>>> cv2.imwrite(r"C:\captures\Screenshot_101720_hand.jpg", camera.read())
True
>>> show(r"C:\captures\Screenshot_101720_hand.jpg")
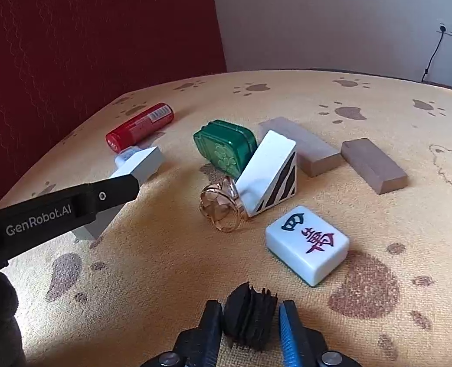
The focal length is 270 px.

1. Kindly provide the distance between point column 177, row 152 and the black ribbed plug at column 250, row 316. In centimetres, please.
20.6
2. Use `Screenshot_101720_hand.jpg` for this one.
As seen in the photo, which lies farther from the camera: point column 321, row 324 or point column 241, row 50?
point column 241, row 50
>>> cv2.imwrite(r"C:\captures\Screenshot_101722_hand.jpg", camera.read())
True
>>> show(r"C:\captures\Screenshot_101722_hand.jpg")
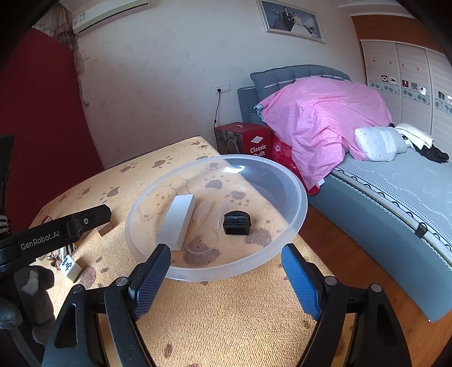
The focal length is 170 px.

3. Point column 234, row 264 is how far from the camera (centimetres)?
12.6
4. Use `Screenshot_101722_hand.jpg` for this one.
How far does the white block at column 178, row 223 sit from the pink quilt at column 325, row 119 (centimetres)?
104.6
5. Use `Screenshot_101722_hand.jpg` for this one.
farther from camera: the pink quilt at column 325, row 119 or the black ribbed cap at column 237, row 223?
pink quilt
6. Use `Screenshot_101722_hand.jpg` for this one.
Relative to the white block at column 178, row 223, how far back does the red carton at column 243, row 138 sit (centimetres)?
108.4
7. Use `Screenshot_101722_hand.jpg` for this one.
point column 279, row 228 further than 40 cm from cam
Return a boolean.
False
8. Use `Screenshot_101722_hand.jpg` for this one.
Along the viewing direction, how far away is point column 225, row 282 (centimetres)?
15.0
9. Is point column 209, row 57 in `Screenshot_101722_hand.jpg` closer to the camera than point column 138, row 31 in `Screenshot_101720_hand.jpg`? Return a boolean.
False
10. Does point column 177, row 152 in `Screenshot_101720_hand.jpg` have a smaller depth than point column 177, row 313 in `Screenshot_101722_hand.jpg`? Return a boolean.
False
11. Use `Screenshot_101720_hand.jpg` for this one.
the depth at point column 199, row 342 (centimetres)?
8.0
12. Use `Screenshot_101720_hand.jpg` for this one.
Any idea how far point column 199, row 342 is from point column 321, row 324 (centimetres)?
6.6
